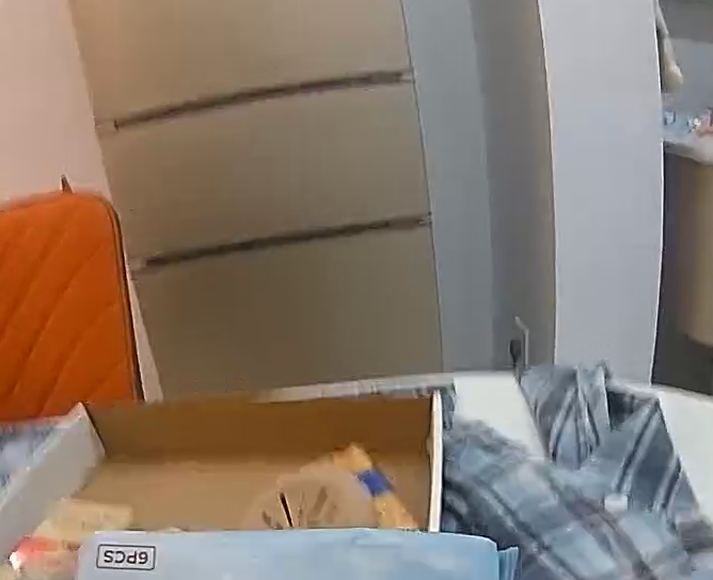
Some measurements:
how far is the spot at column 547, row 485 from the spot at column 221, row 294 in real life
Reply in plain English. -> That's roughly 858 mm.
how far is the spot at column 105, row 494 from the spot at column 34, row 172 in real life
Reply in plain English. -> That's roughly 1346 mm.
how far is the spot at column 64, row 351 from the spot at column 553, row 359 in real life
Reply in plain English. -> That's roughly 986 mm.
When you look at this picture and think about how far things are from the camera, which would you say is nearer, the spot at column 34, row 172 or the spot at column 105, row 494? Reply in plain English. -> The spot at column 105, row 494 is nearer the lens.
Can you tell how far the spot at column 64, row 351 is from the camera? Reply in plain English. -> Around 566 mm.
Depth to the spot at column 553, row 359, please. Reply in plain English. -> The camera is 1286 mm from the spot at column 553, row 359.
When you look at this picture and think about how far things are from the camera, which would you say is nearer, the spot at column 547, row 485 or the spot at column 581, row 574? Reply in plain English. -> The spot at column 581, row 574.
